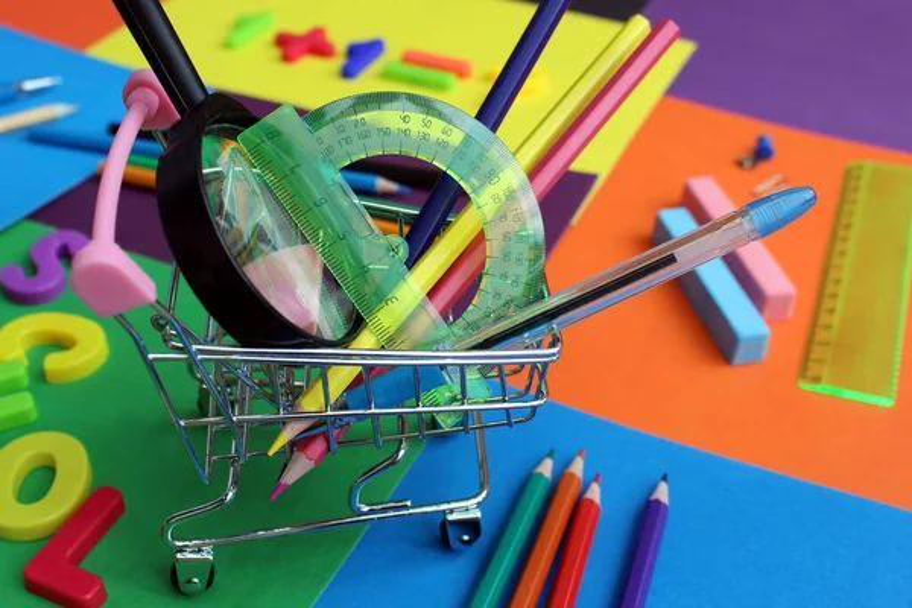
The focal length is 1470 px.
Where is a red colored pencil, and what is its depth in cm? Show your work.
Pixel: (563, 154)
Endpoints: (435, 306), (672, 23)
Size in pixels = sqrt((672 - 435)^2 + (306 - 23)^2) = 369 px
Real size: about 11.4 cm
Distance from the camera = focal length * real size / size in pixels = 1470 * 11.4 / 369 = 45.4 cm
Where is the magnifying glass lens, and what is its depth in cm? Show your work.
Pixel: (269, 240)
Endpoints: (202, 140), (335, 339)
Size in pixels = sqrt((335 - 202)^2 + (339 - 140)^2) = 239 px
Real size: about 6.8 cm
Distance from the camera = focal length * real size / size in pixels = 1470 * 6.8 / 239 = 41.8 cm
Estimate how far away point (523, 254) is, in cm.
43.3
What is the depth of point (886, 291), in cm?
58.5
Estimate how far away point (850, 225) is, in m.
0.618
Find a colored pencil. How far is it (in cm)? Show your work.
Pixel: (426, 281)
Endpoints: (271, 452), (569, 123)
Size in pixels = sqrt((569 - 271)^2 + (452 - 123)^2) = 444 px
Real size: about 13.2 cm
Distance from the camera = focal length * real size / size in pixels = 1470 * 13.2 / 444 = 43.7 cm
